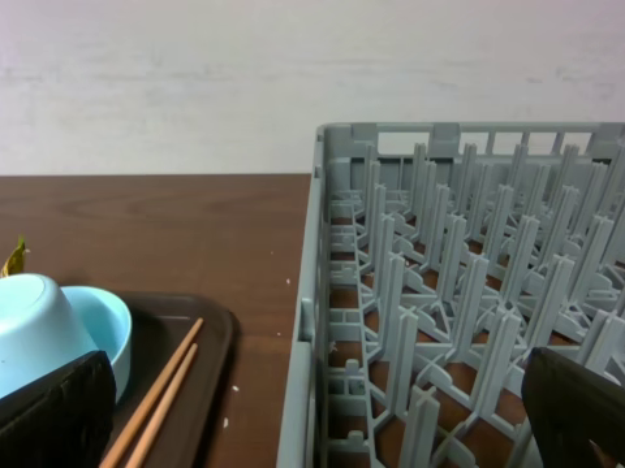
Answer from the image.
For alignment with the light-blue cup at (24, 324), what lateral step should the arm take? No need to be exact.
Left 6 inches.

how far do the fingers have to go forward to get to the light-blue cup at (24, 324)
No need to be exact.
About 5 inches.

